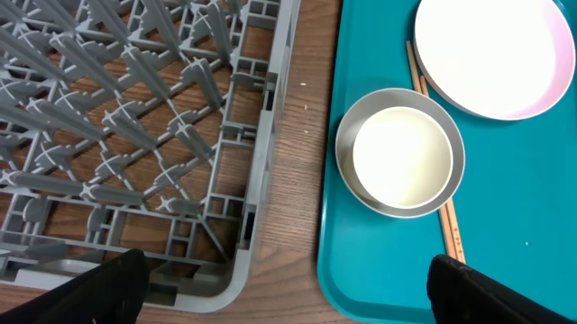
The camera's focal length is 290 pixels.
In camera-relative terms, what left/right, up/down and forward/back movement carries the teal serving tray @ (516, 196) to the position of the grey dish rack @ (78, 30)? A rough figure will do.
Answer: left 456 mm, up 169 mm and back 25 mm
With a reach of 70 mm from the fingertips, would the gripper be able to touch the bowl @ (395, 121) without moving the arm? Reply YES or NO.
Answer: NO
